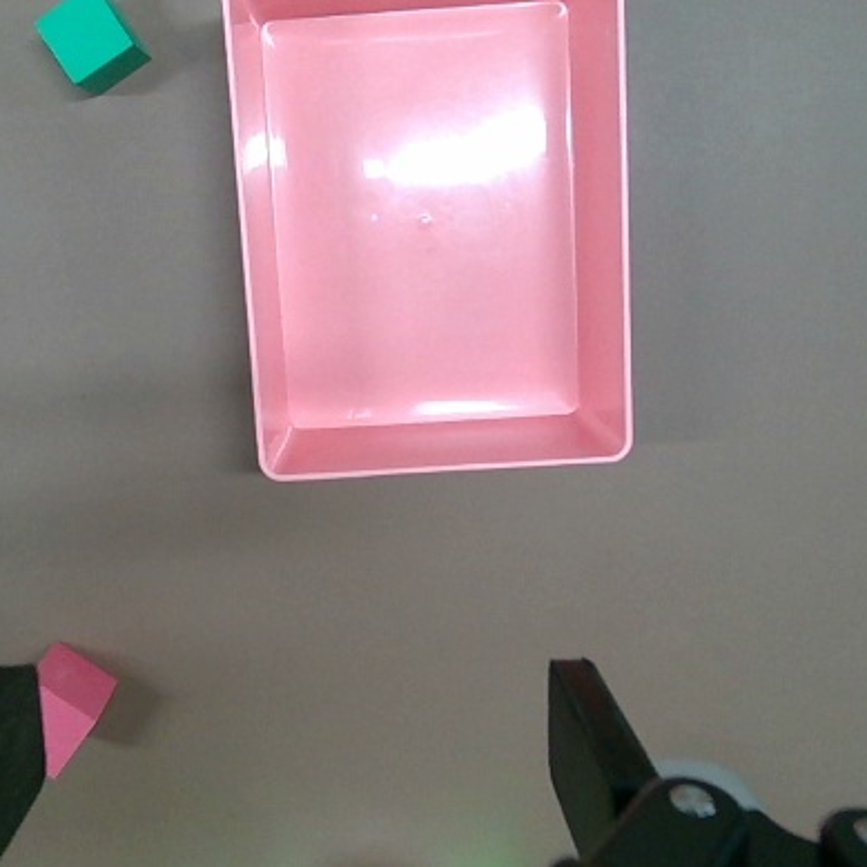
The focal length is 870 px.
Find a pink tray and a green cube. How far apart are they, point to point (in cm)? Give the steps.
Pink tray: pixel (429, 99), depth ≈ 61.2 cm
Green cube: pixel (88, 34), depth ≈ 56.6 cm
Gap in the image plane ≈ 23.0 cm
Depth gap = 61.2 - 56.6 = 4.6 cm
Straight-line distance = √(gap in the image plane² + depth gap²) = √(23.0² + 4.6²) = 23.5 cm
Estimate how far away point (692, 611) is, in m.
0.67
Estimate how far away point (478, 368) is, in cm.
64.4
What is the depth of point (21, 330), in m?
0.65
